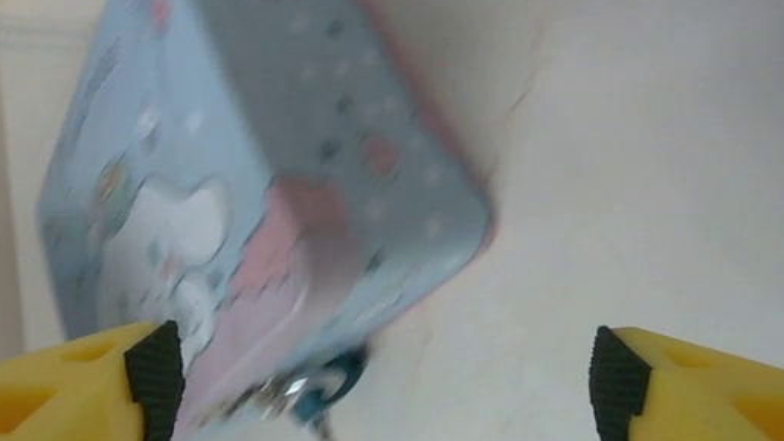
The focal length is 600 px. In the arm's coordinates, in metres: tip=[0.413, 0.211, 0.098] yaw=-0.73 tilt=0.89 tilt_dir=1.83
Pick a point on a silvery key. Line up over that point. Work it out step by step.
Silvery key: pixel (301, 395)
Spot straight below the gripper: (627, 267)
Offset right in the picture ≈ -0.098 m
Offset up in the picture ≈ -0.057 m
Picture right, in the arm's axes = (cos(yaw), sin(yaw)) = (cos(-0.73), sin(-0.73)) = (0.745, -0.667)
Picture up, in the arm's axes = (-sin(yaw), cos(yaw)) = (0.667, 0.745)
Move = offset right × picture right + offset up × picture up = -0.098 × (0.745, -0.667) + (-0.057) × (0.667, 0.745) = (-0.111, 0.023) m
Target = tip + move = (0.413, 0.211) + (-0.111, 0.023) = (0.302, 0.234) m
Length of the move = √((-0.111)² + 0.023²) = 0.113 m
Lined up to begin with (within 0.02 m)? 0.113 ≥ 0.02, so no
